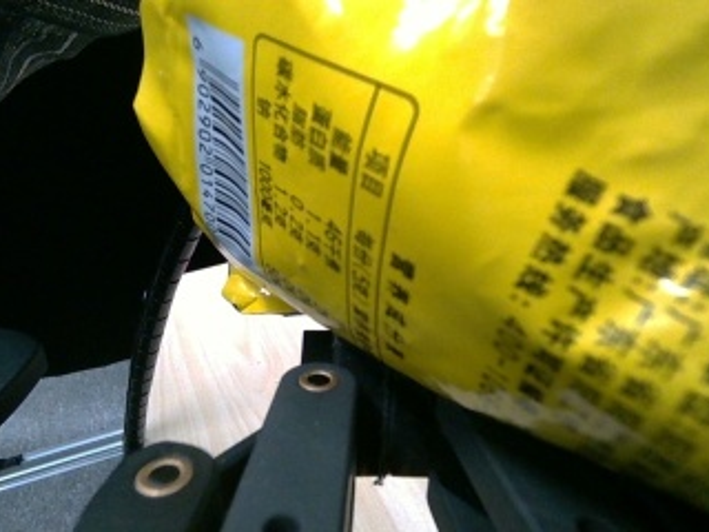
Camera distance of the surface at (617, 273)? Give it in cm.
4.8

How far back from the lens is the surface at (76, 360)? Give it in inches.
40.3

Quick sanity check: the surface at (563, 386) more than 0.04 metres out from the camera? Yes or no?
Yes

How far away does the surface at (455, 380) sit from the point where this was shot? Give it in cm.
6.4

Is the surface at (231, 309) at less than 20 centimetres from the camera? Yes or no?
No

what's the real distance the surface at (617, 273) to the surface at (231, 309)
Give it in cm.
34.6

